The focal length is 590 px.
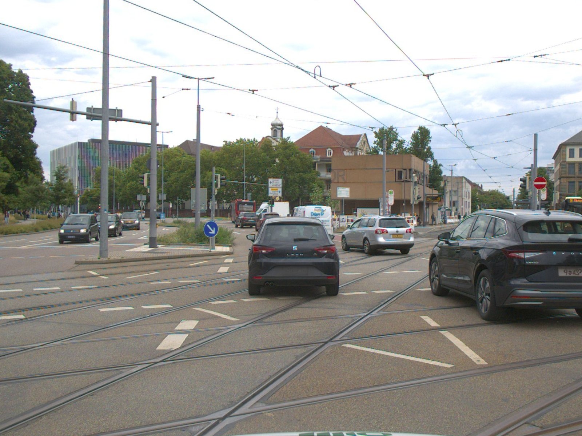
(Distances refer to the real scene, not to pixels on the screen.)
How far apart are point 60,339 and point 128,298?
143 inches

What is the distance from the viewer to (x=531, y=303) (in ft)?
24.9

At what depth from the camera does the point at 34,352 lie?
661 cm

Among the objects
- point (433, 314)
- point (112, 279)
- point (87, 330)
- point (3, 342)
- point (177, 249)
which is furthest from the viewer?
point (177, 249)

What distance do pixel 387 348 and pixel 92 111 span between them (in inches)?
888

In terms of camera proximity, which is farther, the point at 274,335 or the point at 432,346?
the point at 274,335

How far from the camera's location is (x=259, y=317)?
8.67 meters

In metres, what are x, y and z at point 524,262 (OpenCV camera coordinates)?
(3.16, 0.58, 7.84)

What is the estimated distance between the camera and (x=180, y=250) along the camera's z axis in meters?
24.5

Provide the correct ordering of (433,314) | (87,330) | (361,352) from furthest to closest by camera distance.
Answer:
1. (433,314)
2. (87,330)
3. (361,352)

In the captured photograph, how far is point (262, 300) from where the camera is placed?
34.0ft

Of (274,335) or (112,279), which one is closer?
(274,335)

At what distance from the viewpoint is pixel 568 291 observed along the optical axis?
7.47 meters

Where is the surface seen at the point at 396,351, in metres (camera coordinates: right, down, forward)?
(1.16, 1.40, 6.41)

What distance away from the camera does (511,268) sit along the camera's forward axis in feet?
25.9

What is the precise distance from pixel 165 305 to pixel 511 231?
5.56 meters

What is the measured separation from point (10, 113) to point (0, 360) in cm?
6462

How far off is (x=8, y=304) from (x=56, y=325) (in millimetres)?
2333

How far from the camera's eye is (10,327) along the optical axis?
7.99 meters

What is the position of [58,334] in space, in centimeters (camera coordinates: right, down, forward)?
(-296, 142, 761)

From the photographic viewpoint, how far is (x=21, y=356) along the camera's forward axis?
6.32 m

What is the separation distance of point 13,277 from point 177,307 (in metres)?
6.59

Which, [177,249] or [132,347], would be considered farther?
[177,249]
